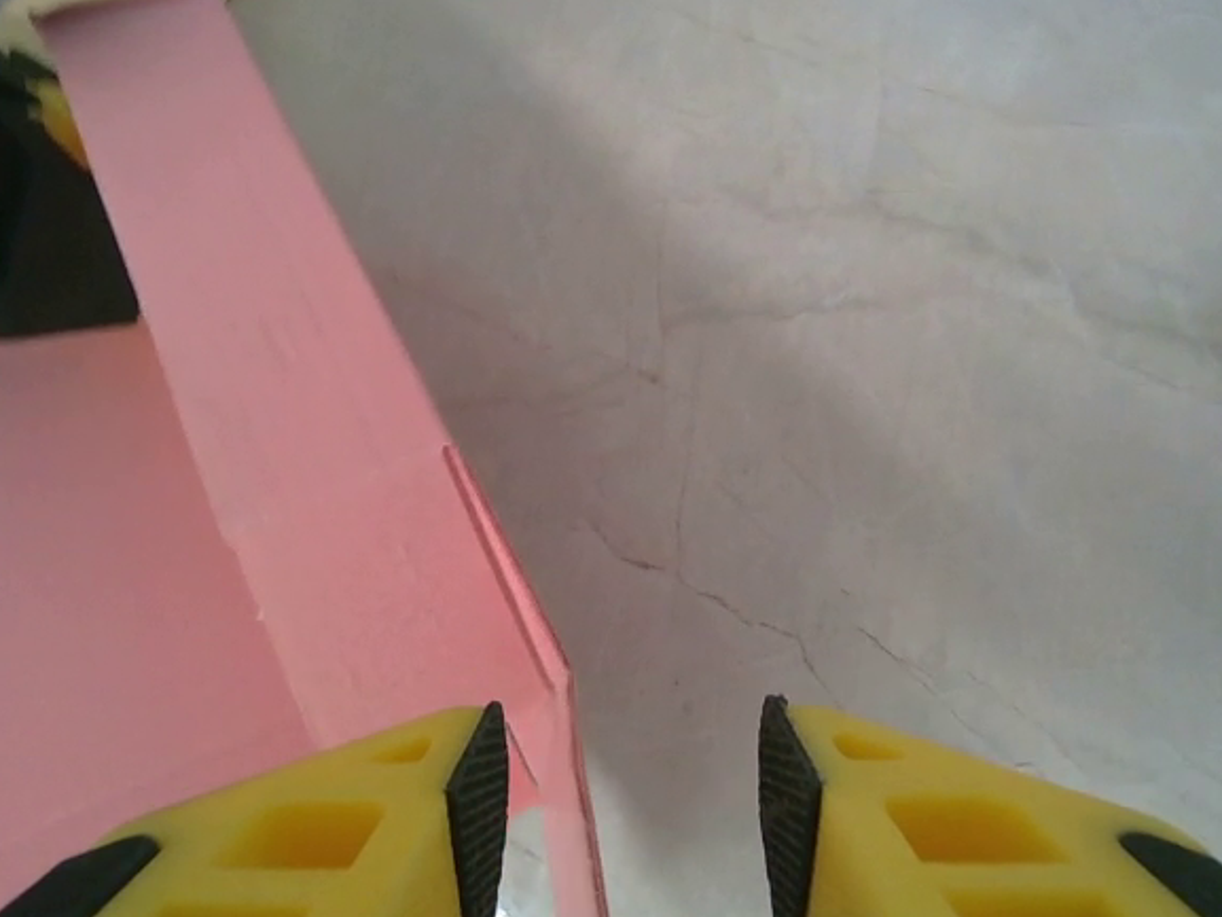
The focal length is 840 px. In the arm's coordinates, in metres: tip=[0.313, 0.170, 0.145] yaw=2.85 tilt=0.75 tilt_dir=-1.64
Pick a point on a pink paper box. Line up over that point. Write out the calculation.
Pink paper box: at (128, 502)
Going straight down, the gripper lands at: (732, 700)
Offset right in the image: about -0.175 m
Offset up in the image: about 0.057 m
Image right, in the arm's axes = (cos(yaw), sin(yaw)) = (cos(2.85), sin(2.85)) = (-0.958, 0.287)
Image up, in the arm's axes = (-sin(yaw), cos(yaw)) = (-0.287, -0.958)
Move = offset right * image right + offset up * image up = -0.175 * (-0.958, 0.287) + 0.057 * (-0.287, -0.958) = (0.151, -0.105) m
Goal = tip + move = (0.313, 0.170) + (0.151, -0.105) = (0.464, 0.065) m
Length of the move = sqrt(0.151^2 + (-0.105)^2) = 0.184 m
Already lined up (within 0.02 m)? 0.184 >= 0.02, so no
